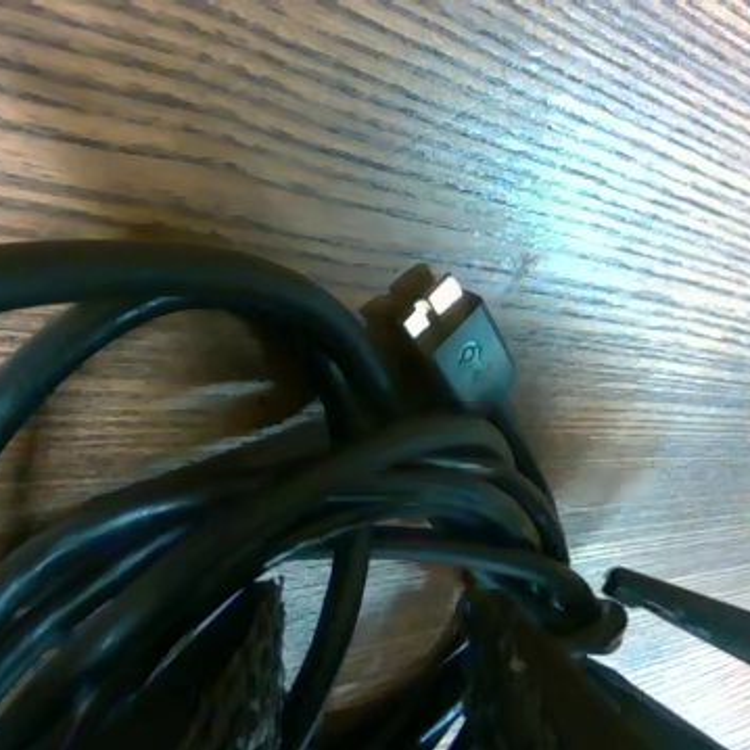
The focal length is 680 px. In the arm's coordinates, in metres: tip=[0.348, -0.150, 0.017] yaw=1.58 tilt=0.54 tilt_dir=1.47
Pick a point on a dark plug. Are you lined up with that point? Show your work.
Dark plug: pixel (450, 345)
Spot straight below the gripper: (329, 548)
Offset right in the picture ≈ 0.025 m
Offset up in the picture ≈ 0.027 m
Picture right, in the arm's axes = (cos(yaw), sin(yaw)) = (cos(1.58), sin(1.58)) = (-0.009, 1.000)
Picture up, in the arm's axes = (-sin(yaw), cos(yaw)) = (-1.000, -0.009)
Move = offset right * picture right + offset up * picture up = 0.025 * (-0.009, 1.000) + 0.027 * (-1.000, -0.009) = (-0.027, 0.025) m
Target = tip + move = (0.348, -0.150) + (-0.027, 0.025) = (0.321, -0.125) m
Length of the move = sqrt((-0.027)^2 + 0.025^2) = 0.037 m
Lined up (within 0.02 m)? 0.037 >= 0.02, so no
